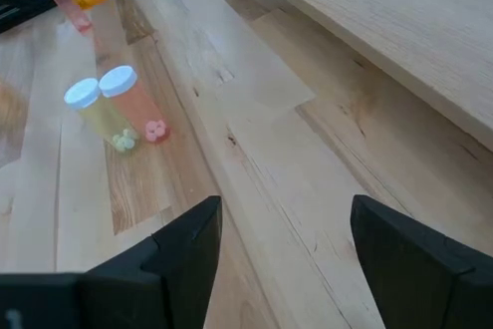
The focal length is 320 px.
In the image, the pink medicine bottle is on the left.
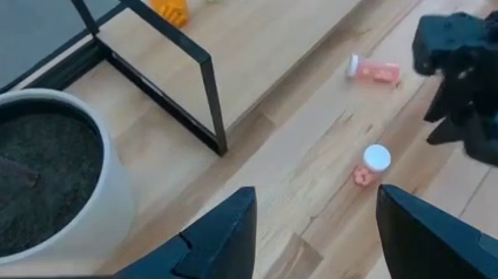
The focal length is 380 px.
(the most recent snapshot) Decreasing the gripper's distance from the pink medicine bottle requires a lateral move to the right.
